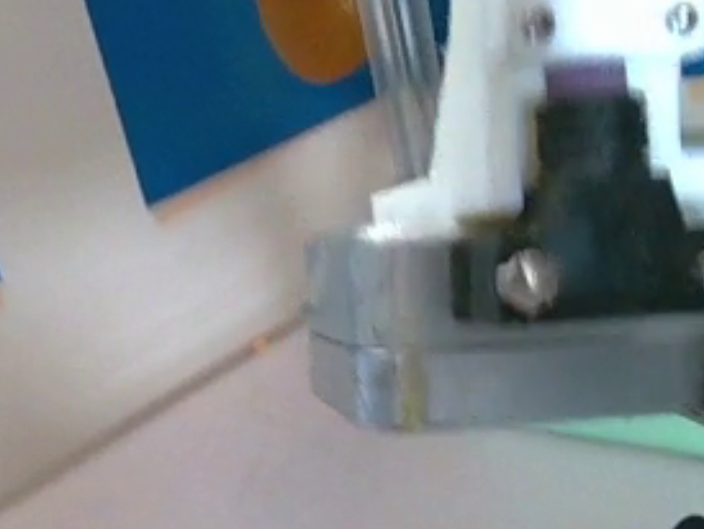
- the surface at [317, 44] → the surface at [651, 188] length: 74.9 centimetres
- depth at the surface at [651, 188]: 10.2 centimetres
- camera range to the surface at [576, 368]: 10.6 centimetres
